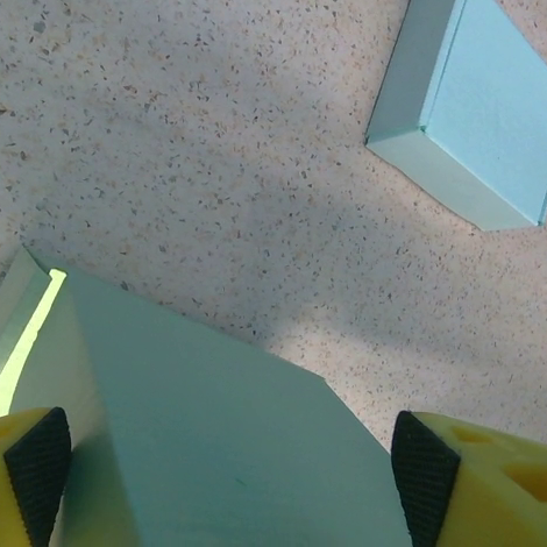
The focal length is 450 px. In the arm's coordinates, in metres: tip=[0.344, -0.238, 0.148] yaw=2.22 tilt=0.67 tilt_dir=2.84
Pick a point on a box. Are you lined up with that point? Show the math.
Box: pixel (203, 455)
Spot straight below the gripper: (141, 366)
Error right in the image ≈ 0.007 m
Error up in the image ≈ -0.018 m
Image right, in the arm's axes = (cos(yaw), sin(yaw)) = (cos(2.22), sin(2.22)) = (-0.605, 0.797)
Image up, in the arm's axes = (-sin(yaw), cos(yaw)) = (-0.797, -0.605)
Move = error right × image right + error up × image up = 0.007 × (-0.605, 0.797) + (-0.018) × (-0.797, -0.605) = (0.010, 0.016) m
Goal = tip + move = (0.344, -0.238) + (0.010, 0.016) = (0.354, -0.222) m
Distance to move = √(0.010² + 0.016²) = 0.019 m
Lined up (within 0.02 m)? 0.019 < 0.02, so yes
